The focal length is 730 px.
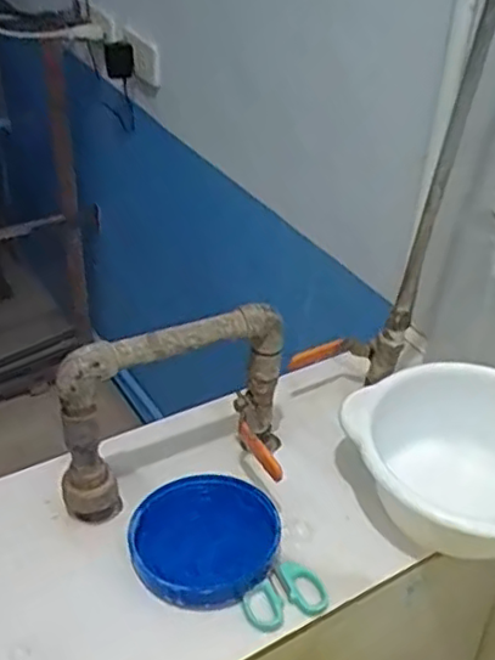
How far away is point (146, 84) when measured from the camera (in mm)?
1448

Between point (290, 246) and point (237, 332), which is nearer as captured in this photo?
point (237, 332)

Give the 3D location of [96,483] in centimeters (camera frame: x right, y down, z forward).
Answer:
(-12.6, 12.8, 60.4)

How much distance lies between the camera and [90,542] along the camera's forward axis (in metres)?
0.615

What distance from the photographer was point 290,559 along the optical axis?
1.983ft

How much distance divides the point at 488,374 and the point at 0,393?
1.505m

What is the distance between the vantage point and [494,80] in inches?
27.28

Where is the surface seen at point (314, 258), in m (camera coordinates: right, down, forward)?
(0.093, -0.098, 1.024)

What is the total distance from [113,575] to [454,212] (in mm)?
492

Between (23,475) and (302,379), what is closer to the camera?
(23,475)

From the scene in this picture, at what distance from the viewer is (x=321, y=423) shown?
2.400 ft

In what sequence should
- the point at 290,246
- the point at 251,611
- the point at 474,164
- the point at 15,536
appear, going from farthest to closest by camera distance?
1. the point at 290,246
2. the point at 474,164
3. the point at 15,536
4. the point at 251,611

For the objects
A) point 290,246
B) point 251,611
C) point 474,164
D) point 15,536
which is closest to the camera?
point 251,611

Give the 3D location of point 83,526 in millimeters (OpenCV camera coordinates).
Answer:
(-142, 171, 624)

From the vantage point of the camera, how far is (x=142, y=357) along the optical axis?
565mm

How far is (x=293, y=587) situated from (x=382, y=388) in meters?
0.199

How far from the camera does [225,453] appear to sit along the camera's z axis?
0.705m

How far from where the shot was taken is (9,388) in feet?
6.274

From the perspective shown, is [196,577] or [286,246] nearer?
[196,577]

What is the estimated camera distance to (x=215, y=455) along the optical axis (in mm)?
703

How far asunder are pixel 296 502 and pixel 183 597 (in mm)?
157

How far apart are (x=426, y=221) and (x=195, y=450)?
303mm

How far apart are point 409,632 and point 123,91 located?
115.8 centimetres
